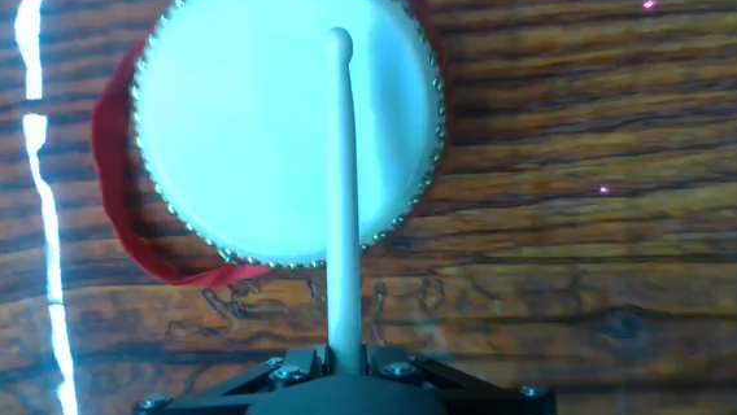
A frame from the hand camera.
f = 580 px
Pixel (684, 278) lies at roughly 42.4 centimetres from the camera.
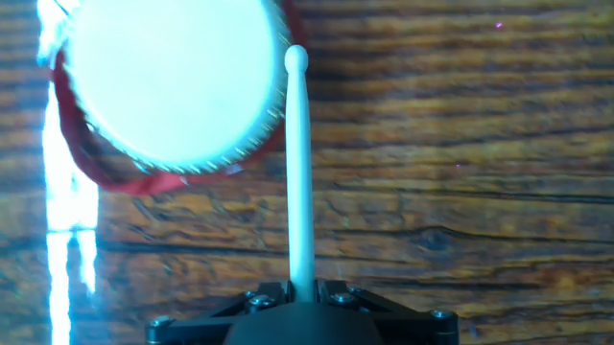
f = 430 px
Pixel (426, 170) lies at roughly 42.7 centimetres from the camera.
